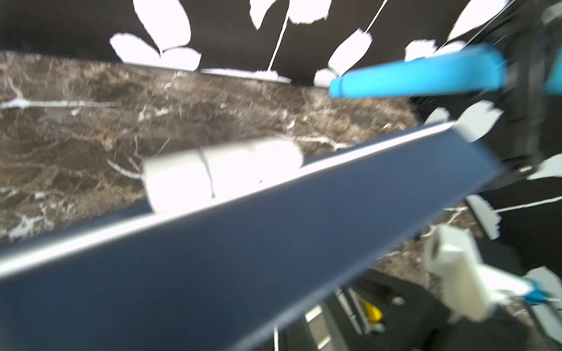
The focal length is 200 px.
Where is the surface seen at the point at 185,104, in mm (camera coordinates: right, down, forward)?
(-148, -101, 324)

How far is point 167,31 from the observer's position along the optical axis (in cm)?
32.1

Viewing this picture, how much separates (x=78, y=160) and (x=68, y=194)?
1.68 inches

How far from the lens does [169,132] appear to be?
29.5cm

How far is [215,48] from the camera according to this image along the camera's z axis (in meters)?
0.359

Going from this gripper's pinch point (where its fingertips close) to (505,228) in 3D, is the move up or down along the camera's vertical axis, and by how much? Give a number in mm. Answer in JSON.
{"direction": "down", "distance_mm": 71}

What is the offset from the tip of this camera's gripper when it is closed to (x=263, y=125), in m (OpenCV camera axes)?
(-0.023, -0.127, 0.260)

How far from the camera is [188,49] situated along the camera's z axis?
0.351m

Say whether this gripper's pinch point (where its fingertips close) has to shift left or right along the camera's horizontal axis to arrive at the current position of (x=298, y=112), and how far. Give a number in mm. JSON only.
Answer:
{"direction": "right", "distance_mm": 46}

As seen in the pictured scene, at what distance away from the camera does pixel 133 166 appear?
260 mm

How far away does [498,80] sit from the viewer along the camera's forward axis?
0.462 feet

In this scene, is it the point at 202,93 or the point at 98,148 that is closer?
the point at 98,148

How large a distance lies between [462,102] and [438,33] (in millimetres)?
182

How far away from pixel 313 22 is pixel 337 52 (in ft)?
0.293

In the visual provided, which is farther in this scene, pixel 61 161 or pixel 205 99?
pixel 205 99

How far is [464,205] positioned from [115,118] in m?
0.662

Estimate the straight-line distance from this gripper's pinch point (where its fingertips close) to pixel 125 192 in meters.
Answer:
0.239

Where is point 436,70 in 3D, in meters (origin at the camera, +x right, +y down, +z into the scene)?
(0.141, -0.081, 0.171)

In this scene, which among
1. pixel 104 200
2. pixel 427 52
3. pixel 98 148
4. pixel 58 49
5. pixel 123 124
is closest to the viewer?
pixel 104 200

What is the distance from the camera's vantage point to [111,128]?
273mm

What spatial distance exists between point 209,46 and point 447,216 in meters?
0.546

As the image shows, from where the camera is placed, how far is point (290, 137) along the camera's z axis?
361 mm

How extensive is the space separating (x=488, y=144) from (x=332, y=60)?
413 mm

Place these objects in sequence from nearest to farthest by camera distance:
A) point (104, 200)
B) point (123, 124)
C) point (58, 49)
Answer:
point (104, 200) < point (123, 124) < point (58, 49)

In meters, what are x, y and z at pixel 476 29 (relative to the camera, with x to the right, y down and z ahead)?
(0.446, -0.292, 0.435)

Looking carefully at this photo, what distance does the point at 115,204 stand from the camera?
9.25 inches

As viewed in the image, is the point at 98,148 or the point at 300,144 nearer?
the point at 98,148
